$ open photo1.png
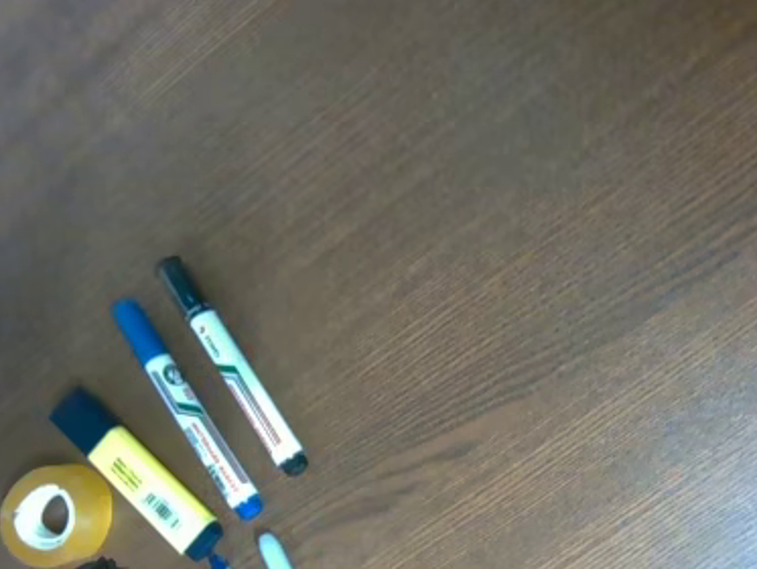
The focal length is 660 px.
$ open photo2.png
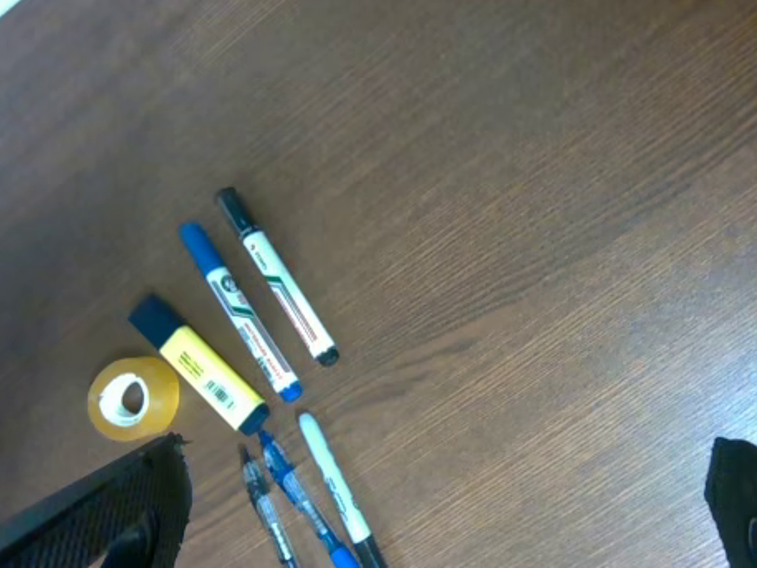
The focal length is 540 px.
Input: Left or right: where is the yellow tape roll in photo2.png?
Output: Left
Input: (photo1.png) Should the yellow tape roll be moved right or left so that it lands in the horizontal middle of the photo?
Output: Right
